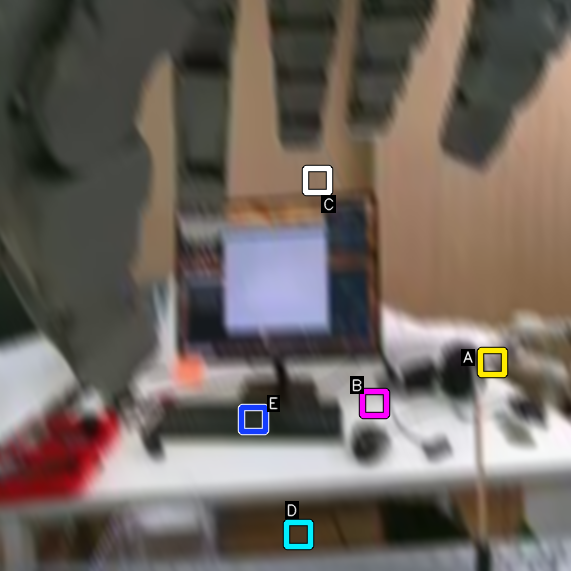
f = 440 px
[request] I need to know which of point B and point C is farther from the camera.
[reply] point C
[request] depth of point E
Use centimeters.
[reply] 98.7 cm
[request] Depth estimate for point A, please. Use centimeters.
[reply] 123.6 cm
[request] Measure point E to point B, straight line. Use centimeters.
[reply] 31.0 cm
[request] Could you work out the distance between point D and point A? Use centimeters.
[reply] 96.8 cm
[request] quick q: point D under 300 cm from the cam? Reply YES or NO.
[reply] YES
